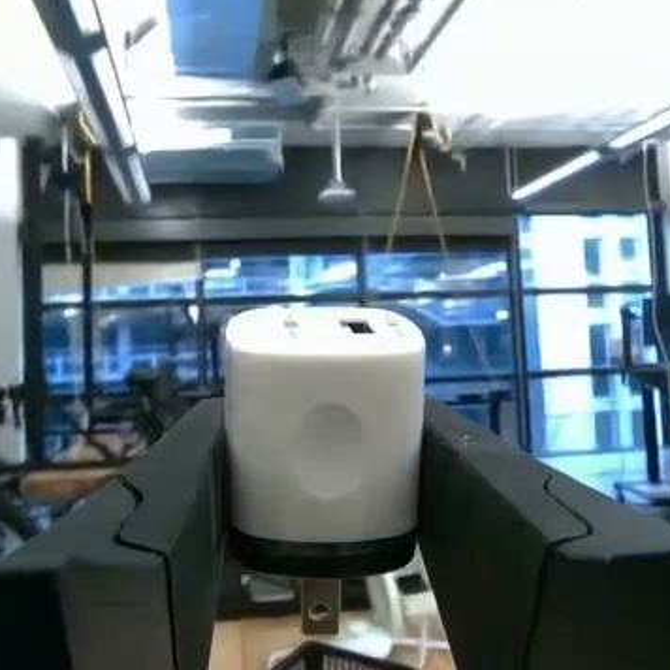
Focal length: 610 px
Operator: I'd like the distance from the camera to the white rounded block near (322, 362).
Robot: 84 mm
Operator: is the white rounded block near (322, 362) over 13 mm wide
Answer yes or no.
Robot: yes
